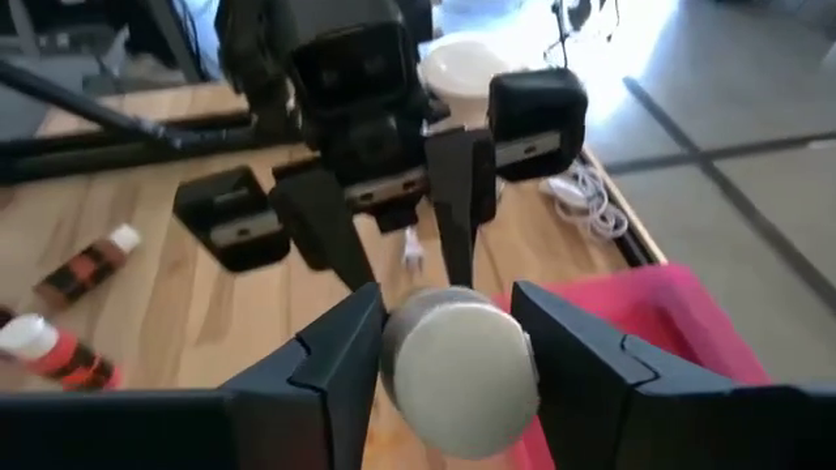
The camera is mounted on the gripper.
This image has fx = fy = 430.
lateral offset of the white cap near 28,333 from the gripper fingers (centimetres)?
Left by 29.3 cm.
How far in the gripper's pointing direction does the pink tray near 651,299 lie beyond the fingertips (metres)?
0.254 m.
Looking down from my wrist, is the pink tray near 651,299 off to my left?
No.
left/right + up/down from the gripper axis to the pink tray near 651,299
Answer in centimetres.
Right by 21.0 cm / down by 14.4 cm.
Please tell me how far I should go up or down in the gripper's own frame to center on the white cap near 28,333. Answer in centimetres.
Down by 12.2 cm.
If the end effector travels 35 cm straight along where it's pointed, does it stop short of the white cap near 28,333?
No.
